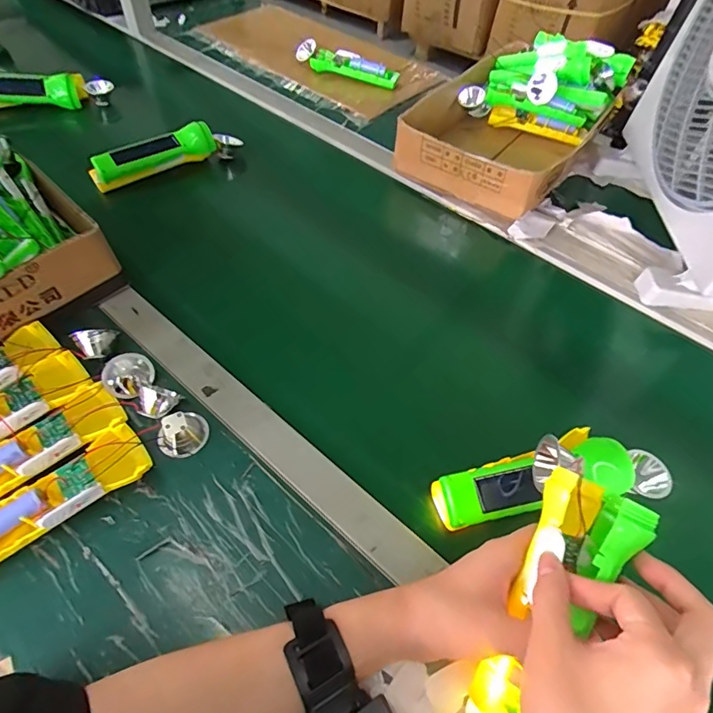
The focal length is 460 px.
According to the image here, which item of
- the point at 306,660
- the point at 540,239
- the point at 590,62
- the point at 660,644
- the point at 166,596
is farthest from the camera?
the point at 590,62

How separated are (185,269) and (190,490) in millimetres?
698

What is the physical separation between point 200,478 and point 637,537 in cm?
32.8

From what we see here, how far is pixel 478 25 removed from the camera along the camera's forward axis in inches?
90.71

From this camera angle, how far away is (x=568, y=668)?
0.230m

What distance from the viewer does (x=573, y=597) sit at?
26.7 centimetres

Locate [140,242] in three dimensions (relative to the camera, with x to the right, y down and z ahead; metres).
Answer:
(-0.375, -0.197, 0.796)

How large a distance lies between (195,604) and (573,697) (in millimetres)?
261

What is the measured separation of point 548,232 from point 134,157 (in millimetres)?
566

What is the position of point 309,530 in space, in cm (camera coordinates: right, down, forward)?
(-3.9, 14.5, 38.2)

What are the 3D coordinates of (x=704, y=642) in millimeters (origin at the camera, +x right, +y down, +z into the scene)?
(179, 147, 235)

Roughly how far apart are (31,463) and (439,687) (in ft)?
1.174

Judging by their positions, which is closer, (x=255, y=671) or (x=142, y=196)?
(x=255, y=671)

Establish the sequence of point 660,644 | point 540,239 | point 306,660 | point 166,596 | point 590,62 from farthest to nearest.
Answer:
point 590,62, point 540,239, point 166,596, point 306,660, point 660,644

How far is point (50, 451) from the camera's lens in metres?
0.378

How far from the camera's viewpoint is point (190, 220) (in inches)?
32.03

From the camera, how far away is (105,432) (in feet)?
1.279

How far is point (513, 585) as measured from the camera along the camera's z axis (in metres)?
0.300

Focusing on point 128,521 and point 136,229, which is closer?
point 128,521

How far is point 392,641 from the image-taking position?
0.292m

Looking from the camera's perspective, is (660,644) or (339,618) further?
(339,618)

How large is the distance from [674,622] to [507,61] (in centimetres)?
86.0

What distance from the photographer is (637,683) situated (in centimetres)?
20.9
